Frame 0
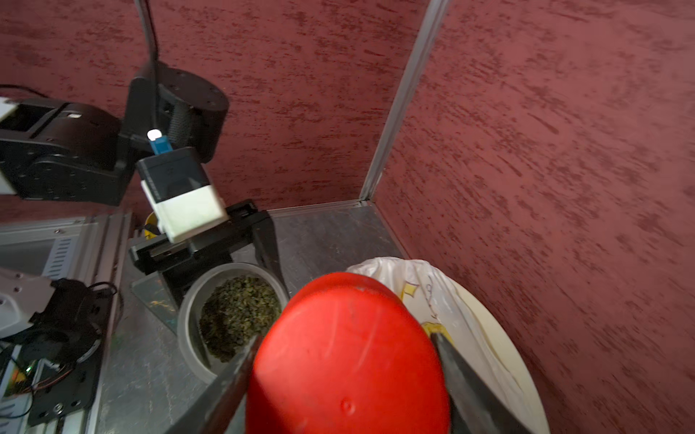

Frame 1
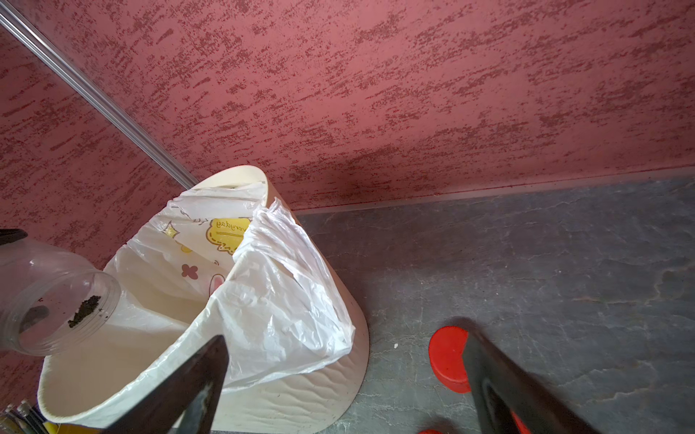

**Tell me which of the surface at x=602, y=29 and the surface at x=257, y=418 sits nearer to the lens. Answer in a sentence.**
Between the surface at x=257, y=418 and the surface at x=602, y=29, the nearer to the camera turns out to be the surface at x=257, y=418.

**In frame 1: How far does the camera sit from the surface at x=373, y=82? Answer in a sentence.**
The surface at x=373, y=82 appears at a camera distance of 40.9 cm.

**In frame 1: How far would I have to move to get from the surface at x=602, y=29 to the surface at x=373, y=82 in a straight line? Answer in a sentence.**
Taking depth into account, the surface at x=602, y=29 and the surface at x=373, y=82 are 28.4 cm apart.

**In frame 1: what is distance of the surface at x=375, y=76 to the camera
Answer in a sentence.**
The distance between the lens and the surface at x=375, y=76 is 40.2 cm.

